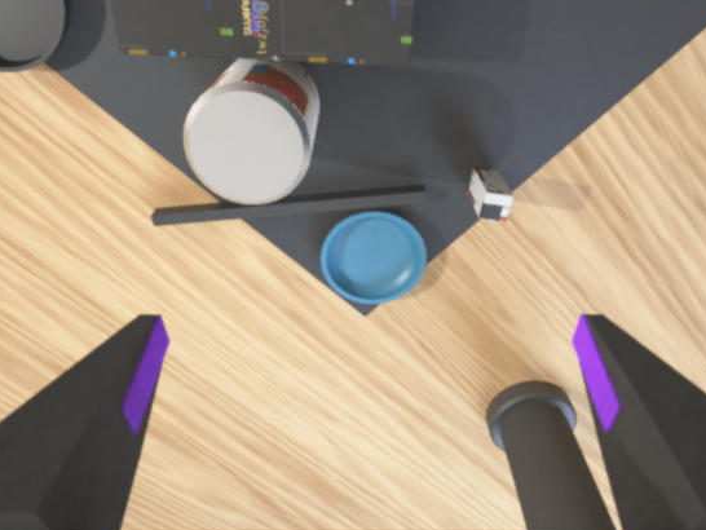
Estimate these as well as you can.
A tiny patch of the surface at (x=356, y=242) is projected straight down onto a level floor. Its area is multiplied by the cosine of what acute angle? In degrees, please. 0 degrees
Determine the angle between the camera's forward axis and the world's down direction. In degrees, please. 30 degrees
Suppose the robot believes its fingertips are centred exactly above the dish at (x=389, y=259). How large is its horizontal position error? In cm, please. 15.0 cm
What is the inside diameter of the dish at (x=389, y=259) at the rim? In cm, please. 8.1 cm
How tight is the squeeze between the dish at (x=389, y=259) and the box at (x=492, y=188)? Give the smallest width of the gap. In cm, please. 5.0 cm
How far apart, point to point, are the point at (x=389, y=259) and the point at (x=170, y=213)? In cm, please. 18.5 cm
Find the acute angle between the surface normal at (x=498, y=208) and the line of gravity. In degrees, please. 0 degrees
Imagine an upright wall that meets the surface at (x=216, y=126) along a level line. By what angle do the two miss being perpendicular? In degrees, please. 0 degrees
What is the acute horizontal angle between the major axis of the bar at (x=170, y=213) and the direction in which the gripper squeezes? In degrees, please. 5 degrees
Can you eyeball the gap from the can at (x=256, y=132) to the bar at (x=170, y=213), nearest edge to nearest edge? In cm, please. 4.0 cm
